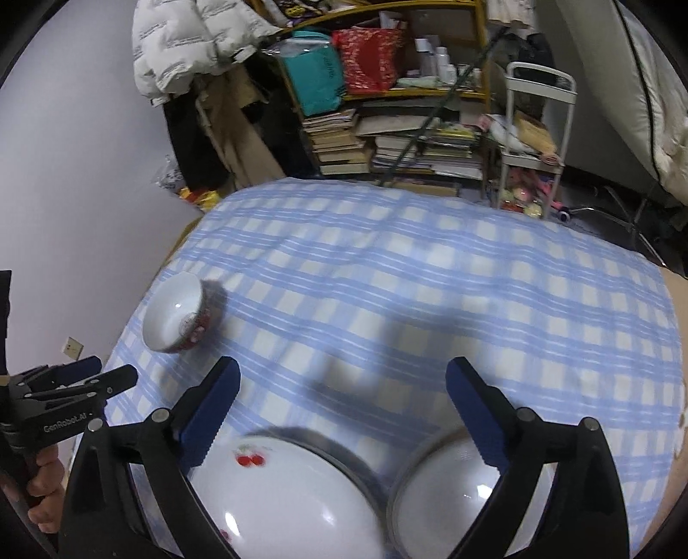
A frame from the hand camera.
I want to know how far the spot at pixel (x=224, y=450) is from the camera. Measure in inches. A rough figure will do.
It's about 8 inches away.

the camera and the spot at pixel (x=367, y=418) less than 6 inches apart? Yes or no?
no

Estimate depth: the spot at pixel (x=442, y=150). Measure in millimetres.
Approximately 831 millimetres.

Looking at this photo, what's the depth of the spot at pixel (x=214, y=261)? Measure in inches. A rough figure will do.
I'd say 15 inches.

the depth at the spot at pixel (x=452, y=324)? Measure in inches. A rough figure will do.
Close to 9 inches.

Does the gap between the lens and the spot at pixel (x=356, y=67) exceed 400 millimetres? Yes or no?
yes

